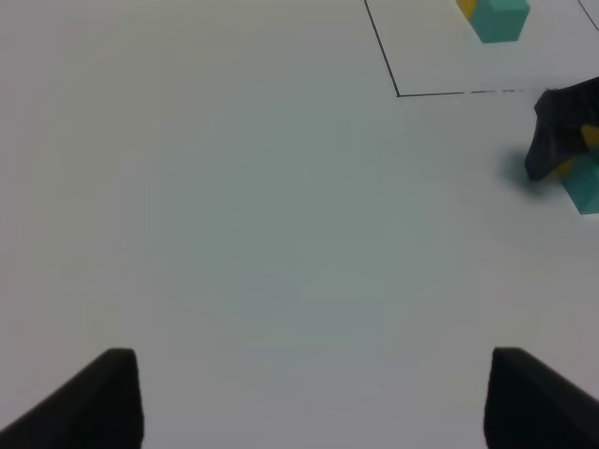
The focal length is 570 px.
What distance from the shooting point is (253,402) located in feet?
1.143

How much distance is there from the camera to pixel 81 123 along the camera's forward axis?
489 mm

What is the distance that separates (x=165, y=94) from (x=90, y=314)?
0.738 ft

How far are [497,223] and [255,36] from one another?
0.999 feet

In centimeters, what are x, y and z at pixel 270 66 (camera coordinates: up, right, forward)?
(14.9, -2.7, 54.9)

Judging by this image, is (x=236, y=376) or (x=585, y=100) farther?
(x=585, y=100)

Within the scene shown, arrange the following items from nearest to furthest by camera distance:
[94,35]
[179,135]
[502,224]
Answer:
[502,224], [179,135], [94,35]

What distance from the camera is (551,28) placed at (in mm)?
615

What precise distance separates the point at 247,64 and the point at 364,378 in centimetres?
32.6

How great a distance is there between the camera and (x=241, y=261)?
410mm

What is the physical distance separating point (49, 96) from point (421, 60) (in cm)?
35.1

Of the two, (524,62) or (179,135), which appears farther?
(524,62)

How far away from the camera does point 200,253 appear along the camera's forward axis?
41.3cm

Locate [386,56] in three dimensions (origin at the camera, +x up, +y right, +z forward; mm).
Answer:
(164, 87, 569)

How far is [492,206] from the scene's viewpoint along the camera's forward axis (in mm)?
455

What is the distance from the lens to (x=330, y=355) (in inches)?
14.55

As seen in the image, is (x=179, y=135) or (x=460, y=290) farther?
(x=179, y=135)

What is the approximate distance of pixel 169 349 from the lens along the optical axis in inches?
14.43

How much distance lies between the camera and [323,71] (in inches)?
21.62

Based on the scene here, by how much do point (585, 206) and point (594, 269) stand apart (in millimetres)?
57

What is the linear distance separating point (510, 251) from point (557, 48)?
0.924 feet

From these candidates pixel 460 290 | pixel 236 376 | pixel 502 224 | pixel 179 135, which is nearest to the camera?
pixel 236 376

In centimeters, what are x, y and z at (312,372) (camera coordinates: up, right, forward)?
(-9.6, 0.9, 36.2)
